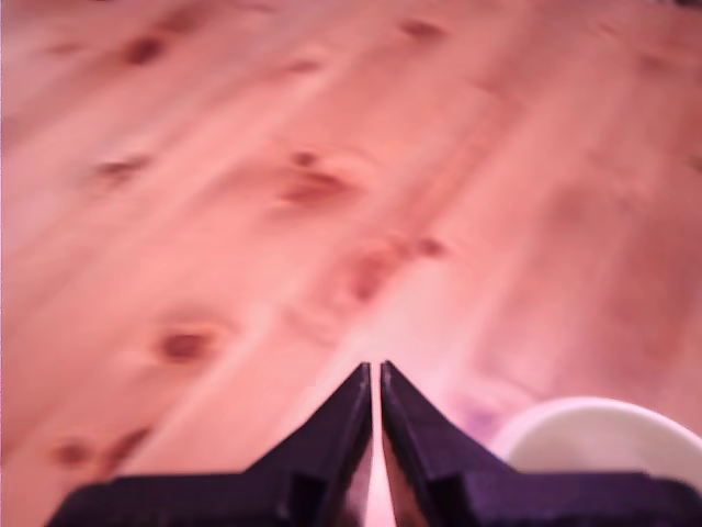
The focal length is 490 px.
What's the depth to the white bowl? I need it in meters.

0.165 m

